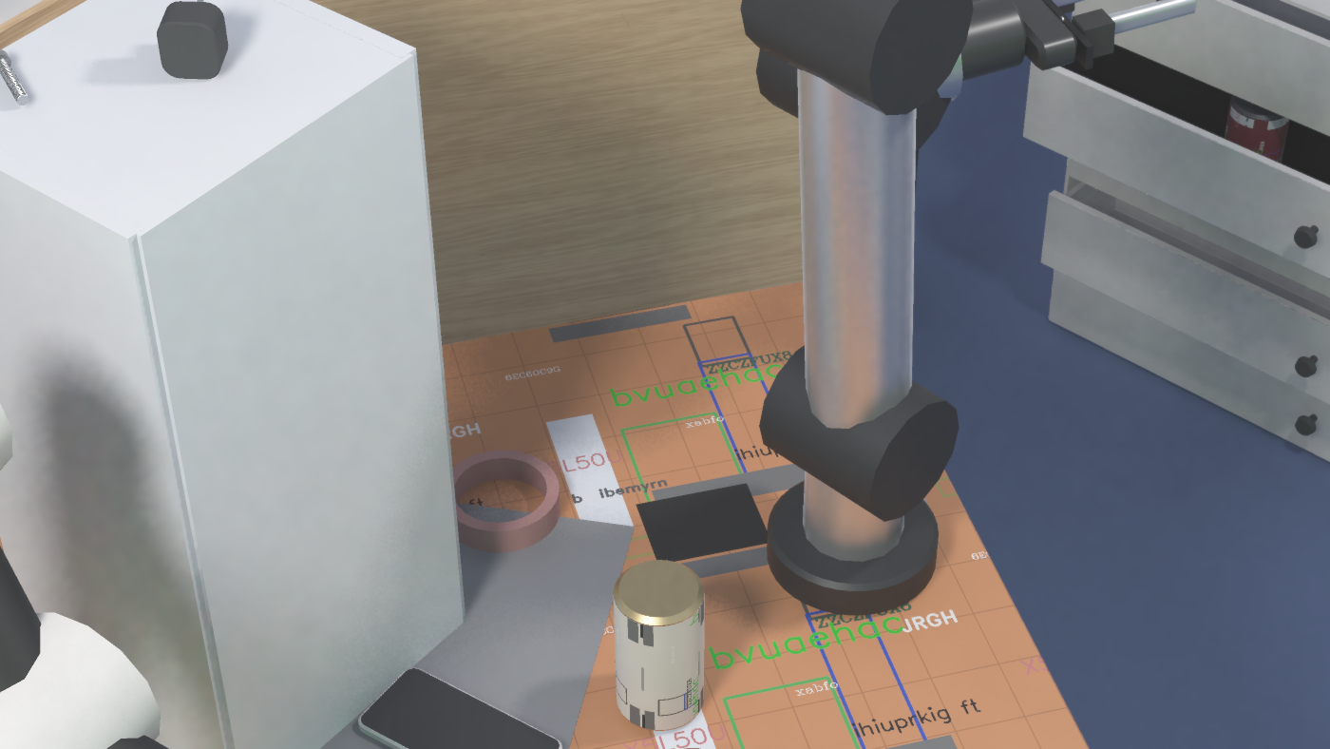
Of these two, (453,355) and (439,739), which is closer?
(439,739)

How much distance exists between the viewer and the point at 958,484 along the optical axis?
10.680ft

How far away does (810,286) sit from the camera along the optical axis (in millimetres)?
1770

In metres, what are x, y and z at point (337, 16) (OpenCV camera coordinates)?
(-0.215, -0.235, 1.624)

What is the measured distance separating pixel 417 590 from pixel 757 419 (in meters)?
0.387

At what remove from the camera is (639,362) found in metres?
2.170

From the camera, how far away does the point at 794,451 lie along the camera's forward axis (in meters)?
1.880

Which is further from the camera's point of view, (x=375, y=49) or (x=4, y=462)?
(x=375, y=49)

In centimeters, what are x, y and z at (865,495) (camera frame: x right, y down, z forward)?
(14.9, 9.0, 184.1)

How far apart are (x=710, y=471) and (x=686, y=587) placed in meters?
0.282

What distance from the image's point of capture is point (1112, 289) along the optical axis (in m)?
3.325

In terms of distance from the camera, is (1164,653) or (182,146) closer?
(182,146)

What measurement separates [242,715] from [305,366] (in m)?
0.273

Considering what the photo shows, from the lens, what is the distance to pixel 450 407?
2.128m

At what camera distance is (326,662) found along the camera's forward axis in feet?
5.898

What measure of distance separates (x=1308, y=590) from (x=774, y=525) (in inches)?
53.37

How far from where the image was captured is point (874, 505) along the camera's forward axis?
72.82 inches
